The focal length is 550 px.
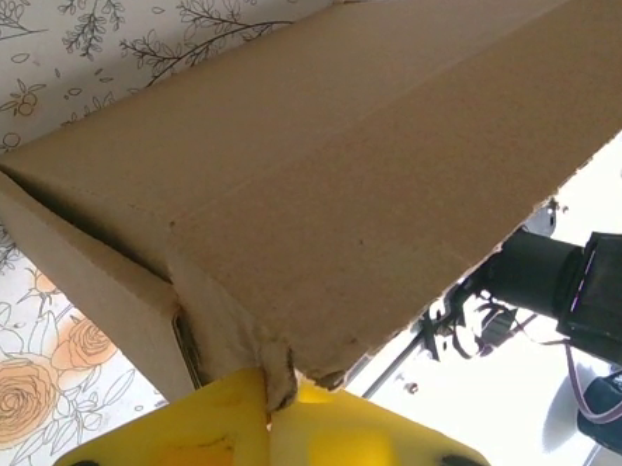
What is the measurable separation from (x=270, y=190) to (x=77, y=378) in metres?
0.189

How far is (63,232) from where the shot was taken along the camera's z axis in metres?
0.130

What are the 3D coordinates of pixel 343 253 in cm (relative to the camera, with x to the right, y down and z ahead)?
(0.5, 0.3, 8.6)

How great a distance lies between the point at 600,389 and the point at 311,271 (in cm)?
74.9

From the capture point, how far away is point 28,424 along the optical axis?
23.0 cm

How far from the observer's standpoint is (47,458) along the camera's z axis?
241 mm

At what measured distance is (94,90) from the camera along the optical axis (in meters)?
0.212

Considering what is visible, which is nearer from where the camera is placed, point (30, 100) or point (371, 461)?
point (371, 461)

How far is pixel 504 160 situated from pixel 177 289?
0.210 feet

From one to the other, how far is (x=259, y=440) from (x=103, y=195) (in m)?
0.068

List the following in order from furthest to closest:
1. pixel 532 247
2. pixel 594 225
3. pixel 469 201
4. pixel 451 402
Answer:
1. pixel 594 225
2. pixel 451 402
3. pixel 532 247
4. pixel 469 201

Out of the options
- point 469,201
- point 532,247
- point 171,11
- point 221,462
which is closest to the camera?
point 221,462

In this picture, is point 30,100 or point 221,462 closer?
point 221,462

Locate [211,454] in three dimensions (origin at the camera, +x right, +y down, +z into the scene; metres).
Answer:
(-0.013, 0.029, 0.073)

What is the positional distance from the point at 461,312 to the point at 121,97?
0.338 meters

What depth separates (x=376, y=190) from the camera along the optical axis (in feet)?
0.314

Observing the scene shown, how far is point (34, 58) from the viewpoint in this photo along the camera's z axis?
0.631 feet

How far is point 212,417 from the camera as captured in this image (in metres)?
0.075

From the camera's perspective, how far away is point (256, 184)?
98 millimetres

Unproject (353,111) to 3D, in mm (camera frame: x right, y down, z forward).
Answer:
(9, -26, 118)

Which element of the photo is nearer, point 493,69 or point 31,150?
point 493,69

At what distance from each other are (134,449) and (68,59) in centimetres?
18.0

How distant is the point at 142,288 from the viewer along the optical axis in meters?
0.109
